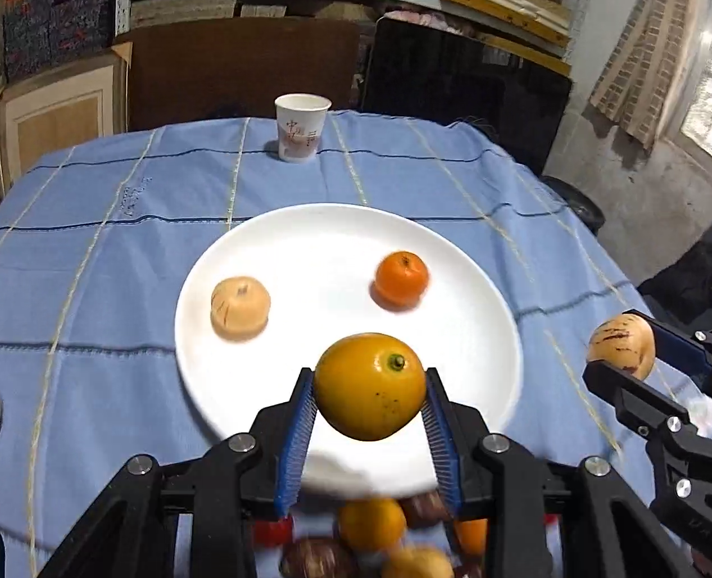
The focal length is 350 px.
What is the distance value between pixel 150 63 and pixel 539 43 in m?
1.605

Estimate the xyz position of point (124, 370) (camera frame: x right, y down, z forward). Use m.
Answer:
(-0.173, 0.060, 0.211)

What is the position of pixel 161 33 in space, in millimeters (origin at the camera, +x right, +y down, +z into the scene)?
(-672, -867, 792)

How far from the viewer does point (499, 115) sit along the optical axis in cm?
126.8

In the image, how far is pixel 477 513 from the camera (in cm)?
6.2

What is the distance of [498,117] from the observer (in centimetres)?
127.6

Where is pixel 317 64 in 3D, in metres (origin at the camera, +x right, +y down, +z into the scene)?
(-0.145, -0.804, 1.048)

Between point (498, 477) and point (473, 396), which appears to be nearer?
point (498, 477)

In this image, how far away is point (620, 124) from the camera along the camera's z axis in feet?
3.319

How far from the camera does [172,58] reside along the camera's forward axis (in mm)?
864

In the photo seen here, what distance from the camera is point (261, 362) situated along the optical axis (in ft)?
0.765

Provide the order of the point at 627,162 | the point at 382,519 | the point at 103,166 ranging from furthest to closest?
the point at 627,162, the point at 103,166, the point at 382,519

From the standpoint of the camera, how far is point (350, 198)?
41.0 cm

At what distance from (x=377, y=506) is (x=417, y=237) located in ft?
0.791

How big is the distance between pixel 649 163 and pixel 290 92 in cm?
148.5

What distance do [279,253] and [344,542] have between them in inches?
9.06

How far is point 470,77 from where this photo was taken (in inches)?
44.04

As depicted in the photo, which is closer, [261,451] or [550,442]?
[261,451]

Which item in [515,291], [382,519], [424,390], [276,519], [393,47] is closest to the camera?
[276,519]

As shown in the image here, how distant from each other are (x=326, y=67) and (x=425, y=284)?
1132mm

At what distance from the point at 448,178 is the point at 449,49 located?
918mm

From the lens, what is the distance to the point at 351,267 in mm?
311
